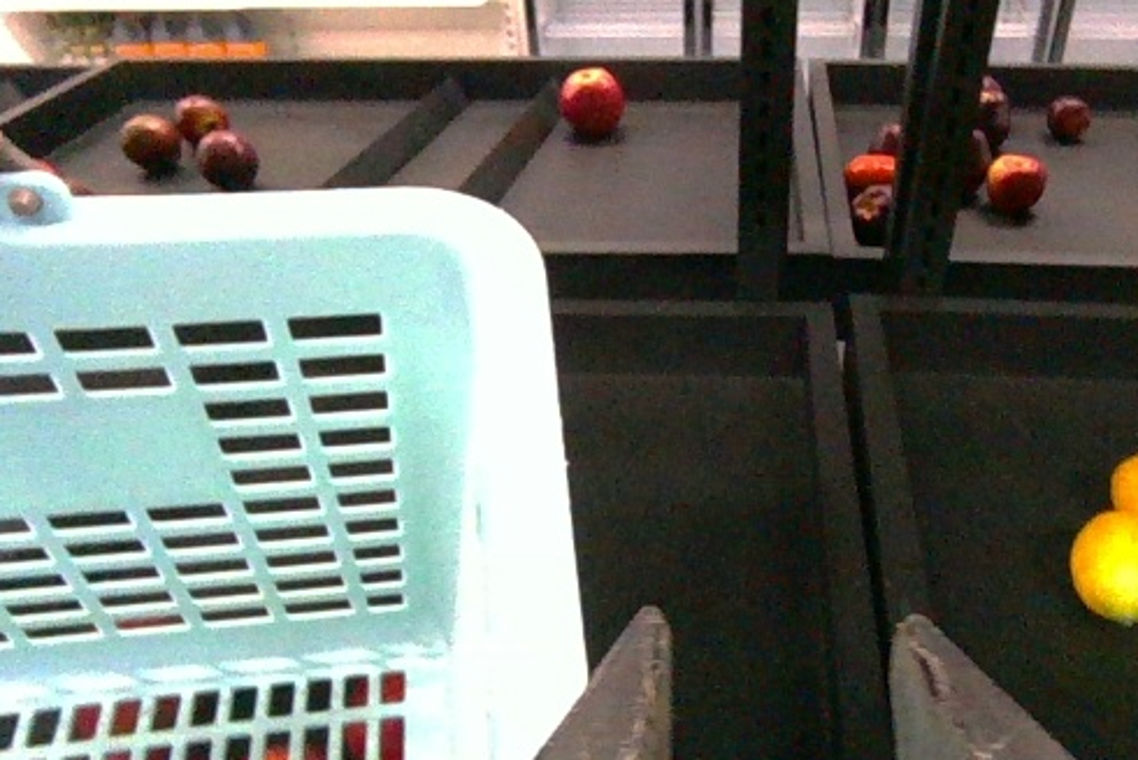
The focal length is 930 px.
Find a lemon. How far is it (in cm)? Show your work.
Pixel: (1118, 554)
Edges: (1119, 512), (1119, 621)
Size in pixels = 621 − 512 = 109 px
Physical size ≈ 8.0 cm
Depth = focal length × physical size / size in pixels = 930 × 8.0 / 109 = 68.3 cm
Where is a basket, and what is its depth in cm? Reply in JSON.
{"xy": [272, 635], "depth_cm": 36.2}
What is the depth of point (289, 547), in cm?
32.8
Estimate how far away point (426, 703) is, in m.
0.364
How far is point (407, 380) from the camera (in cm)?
28.2
